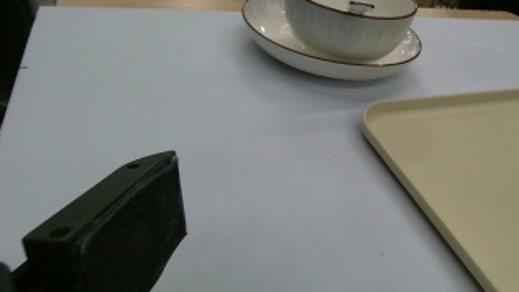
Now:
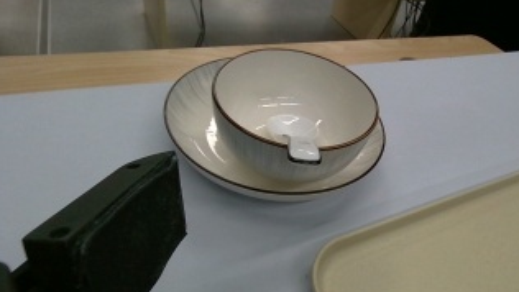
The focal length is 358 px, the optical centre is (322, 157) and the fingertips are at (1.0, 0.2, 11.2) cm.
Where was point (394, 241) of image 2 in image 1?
[430, 115]
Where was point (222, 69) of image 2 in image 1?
out of view
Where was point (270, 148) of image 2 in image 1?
[332, 14]
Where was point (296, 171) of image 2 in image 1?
[351, 37]
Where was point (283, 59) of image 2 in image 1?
out of view
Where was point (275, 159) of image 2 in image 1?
[335, 25]
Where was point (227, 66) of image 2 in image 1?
out of view
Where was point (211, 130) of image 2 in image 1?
[283, 28]
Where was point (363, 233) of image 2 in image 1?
[404, 103]
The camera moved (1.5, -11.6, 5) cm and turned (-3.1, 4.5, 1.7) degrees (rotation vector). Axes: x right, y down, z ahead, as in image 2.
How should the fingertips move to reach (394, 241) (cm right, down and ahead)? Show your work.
In image 1: (430, 115)
Lens distortion: small
Corrected for the turn = (430, 115) rotated by (3.1, -4.5, -1.7) degrees = (399, 94)
Parallax in y = 94 - 241 = -147 px
Pixels from centre = 94 - 157 = -63 px
Depth = (focal length * move down - pixels from centre * move ahead) / parallax = (358 * (-11.6) - (-63) * 5) / (-147) = (-4152.8 - (-315)) / (-147) = -3837.8 / (-147) = 26.1 cm
Right of the camera = (x - centre x) * depth / focal length = (394 - 322) * 26.1 / 358 = 5.2 cm
Down from the camera = (y - centre y) * depth / focal length = (241 - 157) * 26.1 / 358 = 6.1 cm
From the fingertips = (right, down, depth) - fingertips = (5.2, 6.1, 26.1) - (1.0, 0.2, 11.2) = (4.2, 5.9, 14.9) cm
Between the fingers? no
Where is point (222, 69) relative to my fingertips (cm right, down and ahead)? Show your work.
In image 1: out of view, so can't triangulate
Depth ~ 24.8 cm
Right of the camera = (x - centre x) * depth / focal length = (222 - 322) * 24.8 / 358 = -6.9 cm
Down from the camera = (y - centre y) * depth / focal length = (69 - 157) * 24.8 / 358 = -6.1 cm
From the fingertips = (right, down, depth) - fingertips = (-6.9, -6.1, 24.8) - (1.0, 0.2, 11.2) = (-7.9, -6.3, 13.6) cm
Between the fingers? no
